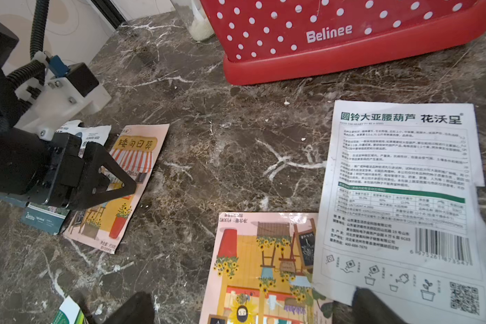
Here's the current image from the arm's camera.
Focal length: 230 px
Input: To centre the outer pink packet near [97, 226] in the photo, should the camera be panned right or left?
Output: Left.
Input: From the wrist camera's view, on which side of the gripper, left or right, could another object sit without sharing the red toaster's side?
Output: Left.
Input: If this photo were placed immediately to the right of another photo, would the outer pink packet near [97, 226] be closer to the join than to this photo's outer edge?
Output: Yes.
